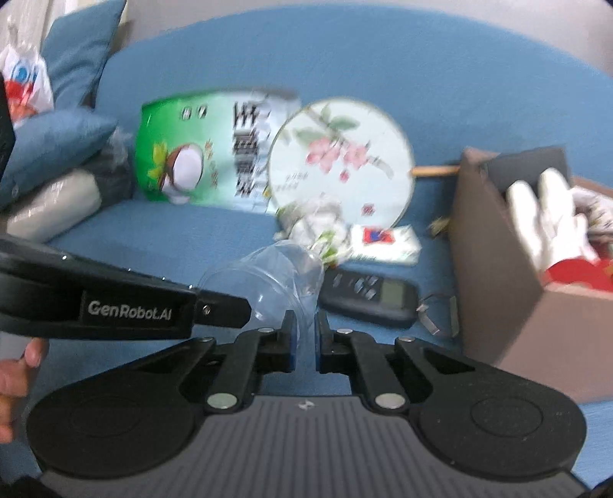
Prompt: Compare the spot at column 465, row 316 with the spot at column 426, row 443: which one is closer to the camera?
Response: the spot at column 426, row 443

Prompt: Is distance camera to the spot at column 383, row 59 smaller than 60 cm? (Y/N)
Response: Y

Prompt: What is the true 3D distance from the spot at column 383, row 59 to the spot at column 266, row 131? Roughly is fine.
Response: 19 cm

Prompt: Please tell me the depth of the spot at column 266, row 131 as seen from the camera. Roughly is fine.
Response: 37 cm

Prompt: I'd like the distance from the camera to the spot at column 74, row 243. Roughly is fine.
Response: 31 cm

